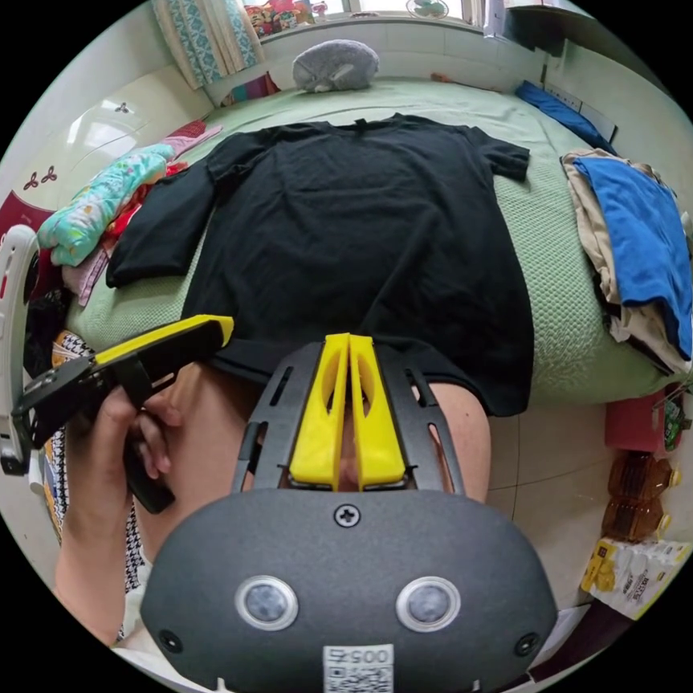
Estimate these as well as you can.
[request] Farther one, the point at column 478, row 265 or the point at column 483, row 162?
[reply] The point at column 483, row 162
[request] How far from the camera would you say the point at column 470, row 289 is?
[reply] 18.9 cm
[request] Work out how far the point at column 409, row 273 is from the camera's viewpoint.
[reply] 20.2 cm
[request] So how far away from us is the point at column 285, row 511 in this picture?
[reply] 4.5 cm
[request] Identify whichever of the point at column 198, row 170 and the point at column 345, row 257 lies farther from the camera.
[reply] The point at column 198, row 170
